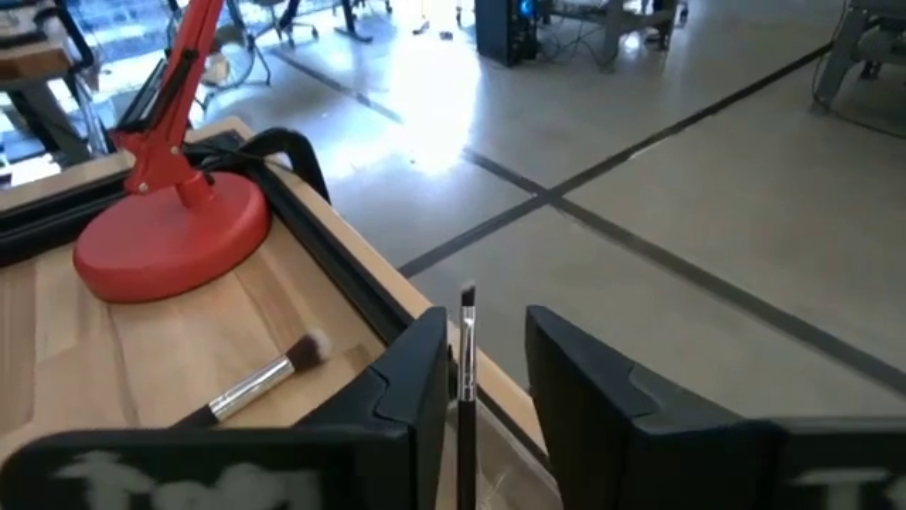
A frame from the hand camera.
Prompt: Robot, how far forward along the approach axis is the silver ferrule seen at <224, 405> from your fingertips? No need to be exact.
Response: 4 inches

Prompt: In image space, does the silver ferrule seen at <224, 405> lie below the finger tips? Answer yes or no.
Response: Yes

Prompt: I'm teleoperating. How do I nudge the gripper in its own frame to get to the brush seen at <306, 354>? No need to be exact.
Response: 4 inches left, 4 inches down and 5 inches forward

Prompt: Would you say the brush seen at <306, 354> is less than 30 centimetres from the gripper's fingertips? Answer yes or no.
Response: Yes

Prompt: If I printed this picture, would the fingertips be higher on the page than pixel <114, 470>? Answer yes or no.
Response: Yes

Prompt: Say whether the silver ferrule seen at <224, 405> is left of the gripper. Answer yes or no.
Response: Yes

